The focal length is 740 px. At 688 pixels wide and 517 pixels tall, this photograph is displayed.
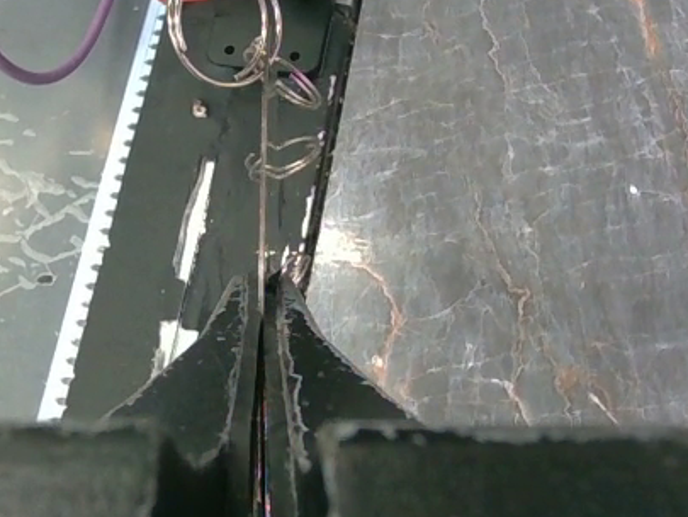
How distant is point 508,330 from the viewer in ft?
1.266

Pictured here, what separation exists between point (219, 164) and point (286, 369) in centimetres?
33.5

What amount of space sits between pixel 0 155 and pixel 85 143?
5.6 cm

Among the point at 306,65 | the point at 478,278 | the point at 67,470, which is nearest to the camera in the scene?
the point at 67,470

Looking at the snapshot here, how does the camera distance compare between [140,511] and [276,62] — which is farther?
[276,62]

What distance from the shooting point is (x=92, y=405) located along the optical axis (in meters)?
0.391

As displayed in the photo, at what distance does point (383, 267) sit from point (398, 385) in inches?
2.42

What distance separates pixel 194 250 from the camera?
40.6cm

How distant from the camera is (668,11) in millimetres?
419

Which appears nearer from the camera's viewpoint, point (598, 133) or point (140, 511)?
point (140, 511)

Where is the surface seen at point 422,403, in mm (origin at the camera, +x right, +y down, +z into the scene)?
(38, 72, 381)

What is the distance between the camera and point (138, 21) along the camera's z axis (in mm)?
444

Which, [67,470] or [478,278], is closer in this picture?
[67,470]

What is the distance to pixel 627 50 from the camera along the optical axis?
1.363ft

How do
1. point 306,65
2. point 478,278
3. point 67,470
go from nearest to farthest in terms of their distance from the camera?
point 67,470, point 478,278, point 306,65

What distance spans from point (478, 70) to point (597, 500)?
1.342ft

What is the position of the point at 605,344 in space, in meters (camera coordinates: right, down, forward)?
(0.128, 0.042, 0.381)

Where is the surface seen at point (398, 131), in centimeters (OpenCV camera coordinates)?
(3.0, -7.2, 41.5)

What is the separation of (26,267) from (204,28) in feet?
0.584

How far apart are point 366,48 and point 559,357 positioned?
0.663ft

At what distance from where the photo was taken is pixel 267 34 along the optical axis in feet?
1.388

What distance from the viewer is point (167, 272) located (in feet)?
1.327

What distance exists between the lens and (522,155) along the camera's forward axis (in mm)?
406
